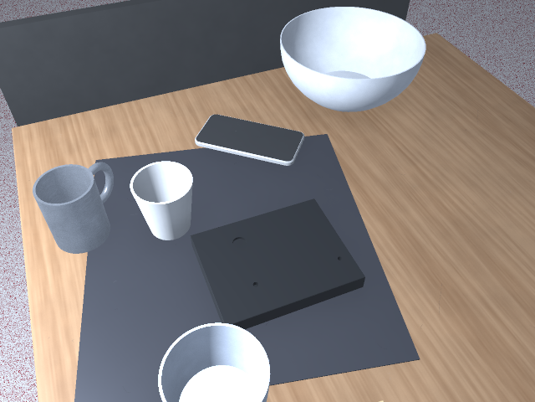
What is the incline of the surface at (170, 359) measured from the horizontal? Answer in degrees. 86
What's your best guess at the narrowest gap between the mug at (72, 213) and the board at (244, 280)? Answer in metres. 0.106
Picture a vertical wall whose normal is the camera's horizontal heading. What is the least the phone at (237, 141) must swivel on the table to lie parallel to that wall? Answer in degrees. 19
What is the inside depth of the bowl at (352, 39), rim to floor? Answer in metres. 0.091
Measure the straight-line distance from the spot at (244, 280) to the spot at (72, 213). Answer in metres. 0.204
